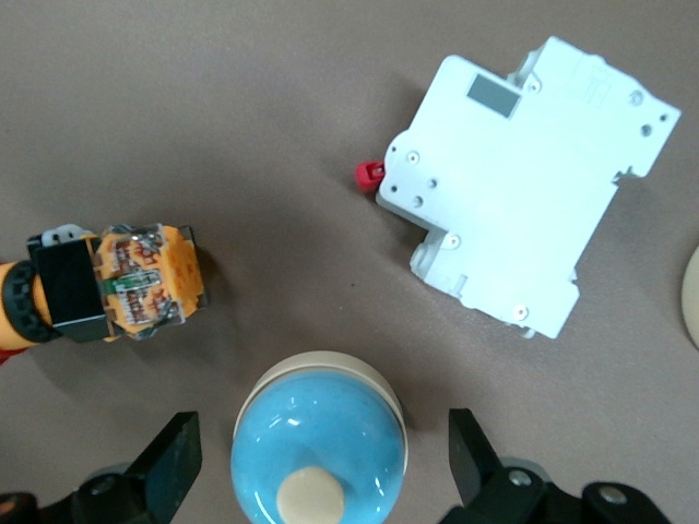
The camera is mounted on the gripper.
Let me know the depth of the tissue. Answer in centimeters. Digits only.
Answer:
not found
